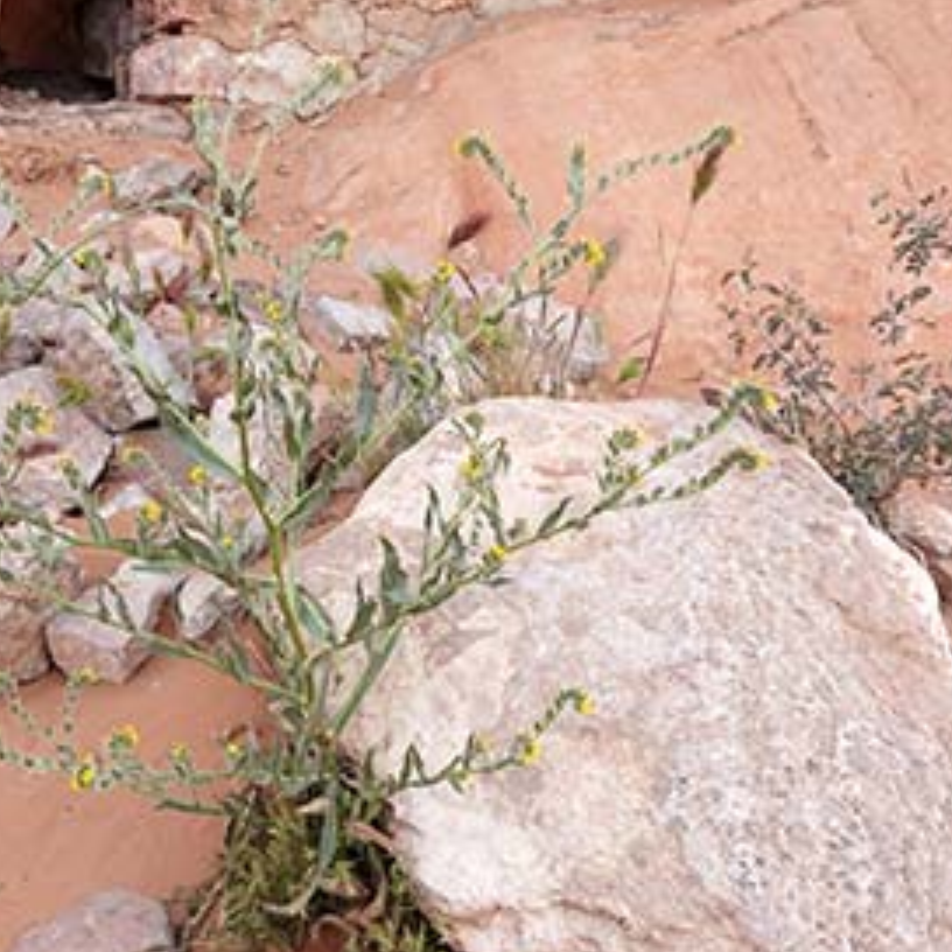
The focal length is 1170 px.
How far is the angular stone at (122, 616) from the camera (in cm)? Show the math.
Endpoints: (60, 672), (182, 575)
Actual span ≈ 24.2 cm
Span in the image = √((182 - 60)² + (672 - 575)²) = 156 px
Depth = focal length · actual span / span in the image = 1170 · 24.2 / 156 = 181.5 cm
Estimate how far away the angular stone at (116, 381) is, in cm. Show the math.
Endpoints: (70, 308), (142, 426)
Actual span ≈ 27.1 cm
Span in the image = √((142 - 70)² + (426 - 308)²) = 138 px
Depth = focal length · actual span / span in the image = 1170 · 27.1 / 138 = 229.8 cm
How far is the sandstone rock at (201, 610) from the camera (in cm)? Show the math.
Endpoints: (199, 572), (199, 640)
Actual span ≈ 10.5 cm
Span in the image = 640 - 572 = 68 px
Depth = focal length · actual span / span in the image = 1170 · 10.5 / 68 = 180.7 cm
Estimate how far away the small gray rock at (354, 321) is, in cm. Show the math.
Endpoints: (309, 312), (390, 328)
Actual span ≈ 19.5 cm
Span in the image = √((390 - 309)² + (328 - 312)²) = 83 px
Depth = focal length · actual span / span in the image = 1170 · 19.5 / 83 = 274.9 cm
